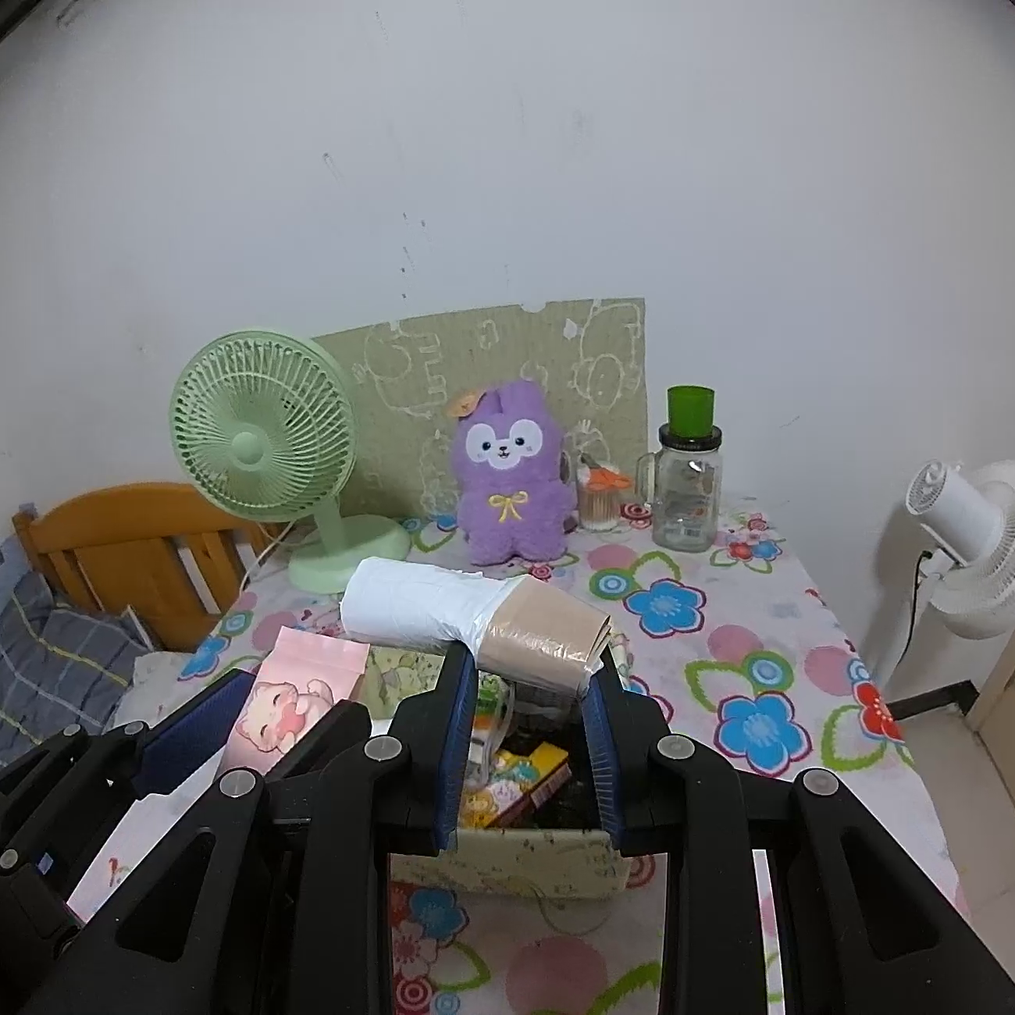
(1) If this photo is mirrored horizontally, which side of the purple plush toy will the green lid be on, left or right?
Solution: left
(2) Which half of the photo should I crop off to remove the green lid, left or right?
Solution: right
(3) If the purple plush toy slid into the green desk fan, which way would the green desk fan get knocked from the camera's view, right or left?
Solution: left
